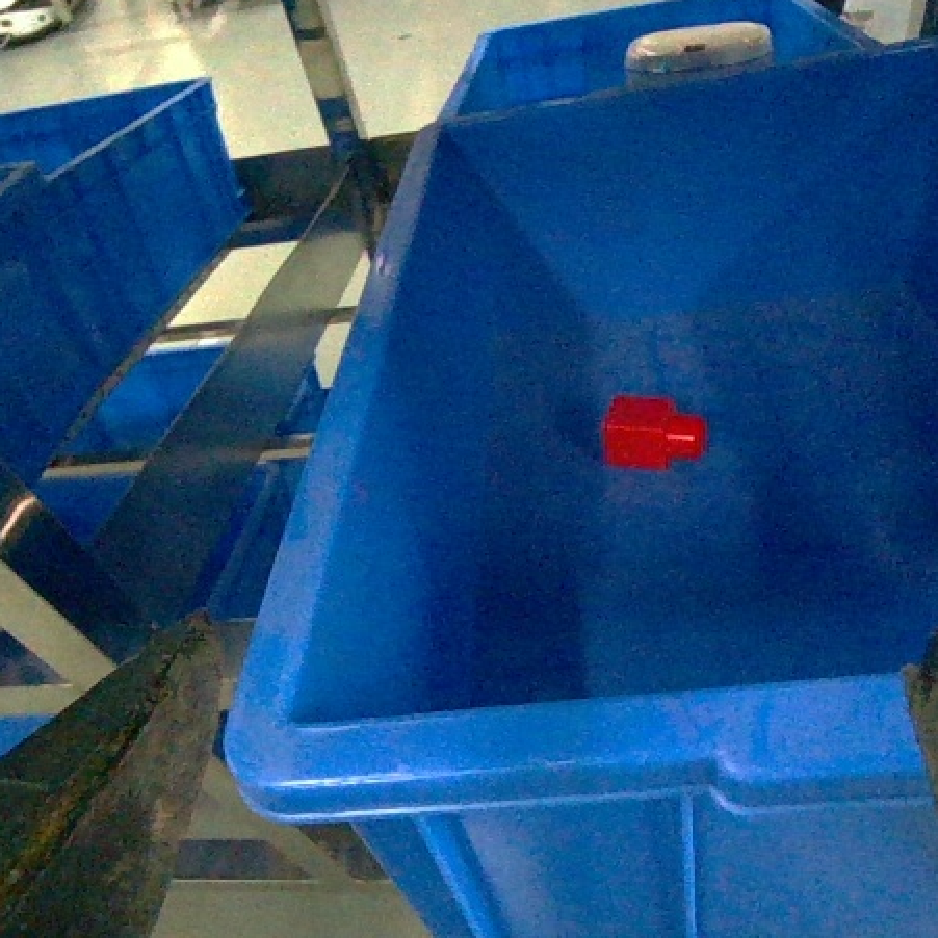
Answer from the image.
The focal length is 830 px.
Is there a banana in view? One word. No
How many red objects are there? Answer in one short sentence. There is one red object.
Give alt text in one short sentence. A small red object lies inside a large blue plastic bin on a metal rack.
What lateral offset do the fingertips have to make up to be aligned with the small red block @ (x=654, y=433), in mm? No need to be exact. Right by 81 mm.
